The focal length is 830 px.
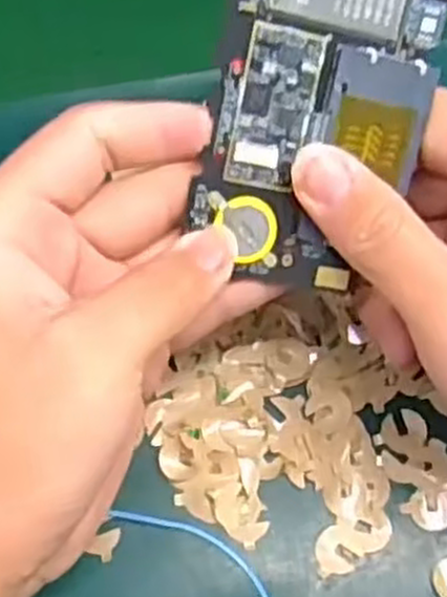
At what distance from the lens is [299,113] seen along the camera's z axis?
259 millimetres

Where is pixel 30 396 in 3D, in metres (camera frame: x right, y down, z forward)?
(-0.049, 0.025, 0.206)

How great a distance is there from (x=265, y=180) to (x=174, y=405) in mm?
103

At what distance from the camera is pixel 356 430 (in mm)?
320

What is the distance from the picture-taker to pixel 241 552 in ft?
0.993

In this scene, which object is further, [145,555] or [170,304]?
[145,555]

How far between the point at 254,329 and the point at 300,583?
0.329 ft

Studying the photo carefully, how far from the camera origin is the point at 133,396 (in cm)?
21.6

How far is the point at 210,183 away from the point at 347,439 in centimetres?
11.9

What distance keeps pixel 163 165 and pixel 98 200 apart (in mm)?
23

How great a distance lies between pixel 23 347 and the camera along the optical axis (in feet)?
0.687

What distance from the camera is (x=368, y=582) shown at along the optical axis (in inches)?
11.80

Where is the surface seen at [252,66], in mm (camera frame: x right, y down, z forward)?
(8, -66, 254)

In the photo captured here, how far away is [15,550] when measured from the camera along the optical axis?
21.2cm

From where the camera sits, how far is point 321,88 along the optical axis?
0.258m

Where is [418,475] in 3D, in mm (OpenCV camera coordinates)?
(75, 69, 315)

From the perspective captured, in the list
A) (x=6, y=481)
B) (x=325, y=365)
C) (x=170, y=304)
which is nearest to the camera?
(x=6, y=481)

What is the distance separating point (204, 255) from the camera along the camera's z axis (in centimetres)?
25.1

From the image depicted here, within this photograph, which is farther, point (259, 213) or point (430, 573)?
point (430, 573)

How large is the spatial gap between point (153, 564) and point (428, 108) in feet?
0.603

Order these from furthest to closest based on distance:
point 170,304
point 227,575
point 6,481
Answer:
1. point 227,575
2. point 170,304
3. point 6,481

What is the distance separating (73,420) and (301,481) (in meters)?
0.131

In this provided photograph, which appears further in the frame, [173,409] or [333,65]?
[173,409]
